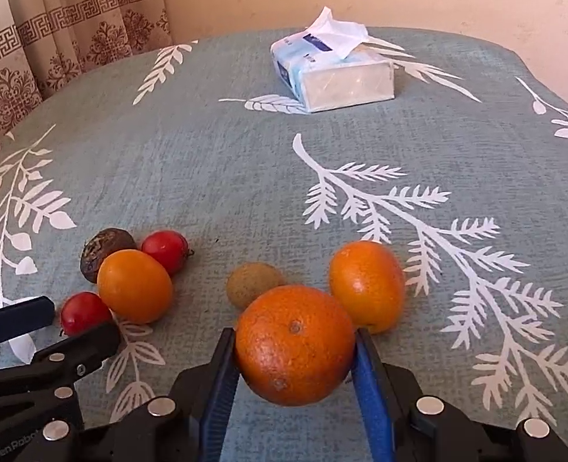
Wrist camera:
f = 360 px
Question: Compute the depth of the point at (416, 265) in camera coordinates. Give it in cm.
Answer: It's about 18.6 centimetres away.

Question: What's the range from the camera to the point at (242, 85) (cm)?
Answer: Estimated at 39.9 centimetres.

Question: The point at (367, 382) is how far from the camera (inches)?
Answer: Close to 3.6 inches.

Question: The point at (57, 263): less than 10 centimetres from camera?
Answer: No

